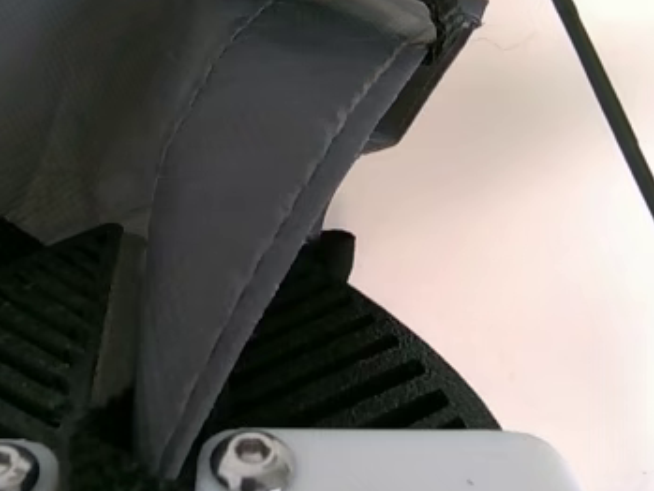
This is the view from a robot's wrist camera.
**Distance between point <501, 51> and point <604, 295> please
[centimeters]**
about 16.2 centimeters

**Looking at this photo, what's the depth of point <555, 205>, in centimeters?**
about 46.6 centimeters

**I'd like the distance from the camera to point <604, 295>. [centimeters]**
about 46.4 centimeters

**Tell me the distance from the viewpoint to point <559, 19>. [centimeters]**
about 50.8 centimeters

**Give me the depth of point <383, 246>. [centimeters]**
about 40.6 centimeters

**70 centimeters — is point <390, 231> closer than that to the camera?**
yes

